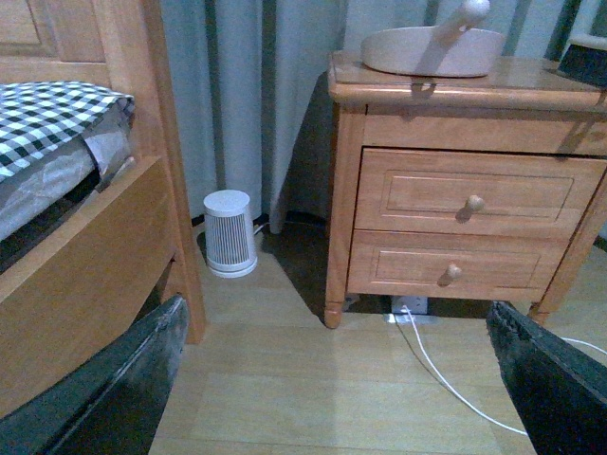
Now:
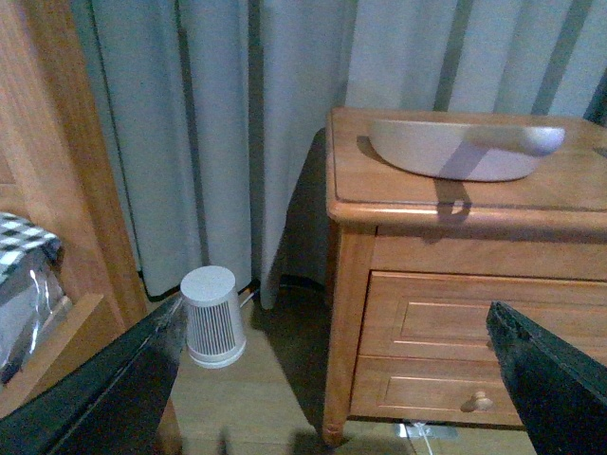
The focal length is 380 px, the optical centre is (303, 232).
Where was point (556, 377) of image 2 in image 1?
on the gripper
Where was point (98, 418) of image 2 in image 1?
on the gripper
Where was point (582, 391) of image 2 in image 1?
on the gripper
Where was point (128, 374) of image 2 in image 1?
on the gripper
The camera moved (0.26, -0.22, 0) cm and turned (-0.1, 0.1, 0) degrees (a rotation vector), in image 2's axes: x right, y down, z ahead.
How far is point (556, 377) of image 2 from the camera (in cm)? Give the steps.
In image 1: it moves with the camera, so can't triangulate
Estimated depth ≈ 7.5 cm
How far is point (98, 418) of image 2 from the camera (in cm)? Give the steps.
In image 1: it moves with the camera, so can't triangulate
Estimated depth ≈ 6.5 cm
